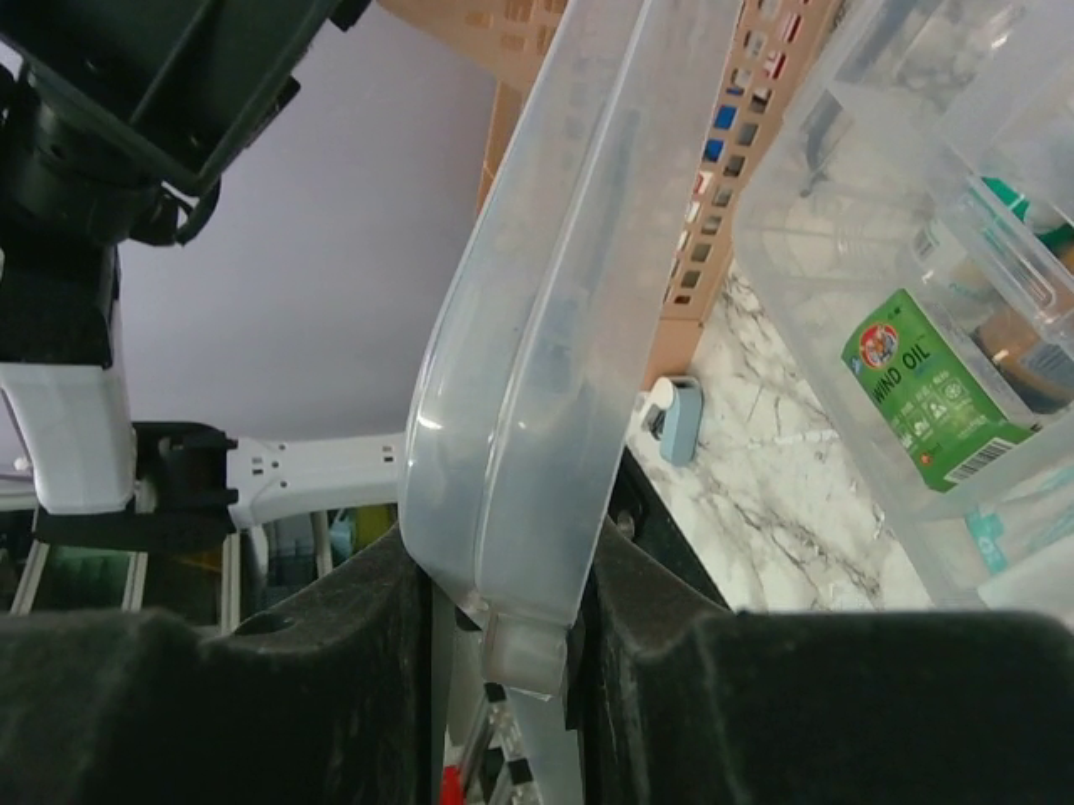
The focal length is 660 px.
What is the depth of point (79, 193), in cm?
26.2
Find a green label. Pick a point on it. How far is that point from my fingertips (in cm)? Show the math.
Where the fingertips would meet: at (510, 486), depth ≈ 14.9 cm
Green label: at (945, 420), depth ≈ 19.4 cm
Ahead = object depth - fingertip depth = 19.4 - 14.9 = 4.5 cm
Right of the fingertips ≈ 12.7 cm
Down from the fingertips ≈ -1.4 cm
Straight-line distance = sqrt(ahead^2 + right^2 + down^2) = sqrt(4.5^2 + 12.7^2 + (-1.4)^2) = 13.5 cm
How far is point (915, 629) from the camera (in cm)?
3.5
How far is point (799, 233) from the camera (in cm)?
25.8
